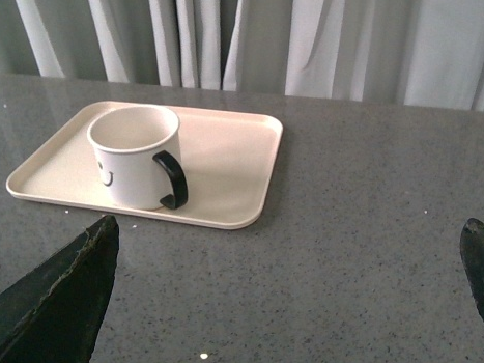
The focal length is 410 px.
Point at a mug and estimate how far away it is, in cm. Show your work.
Pixel: (135, 139)
Edge pixels: (130, 105), (142, 207)
Size in the image = sqrt((142 - 130)^2 + (207 - 105)^2) = 103 px
Real size ≈ 11.6 cm
Distance from the camera = focal length * real size / size in the image = 410 * 11.6 / 103 = 46.2 cm
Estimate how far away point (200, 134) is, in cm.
58.3
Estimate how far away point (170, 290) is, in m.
0.37
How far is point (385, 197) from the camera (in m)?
0.47
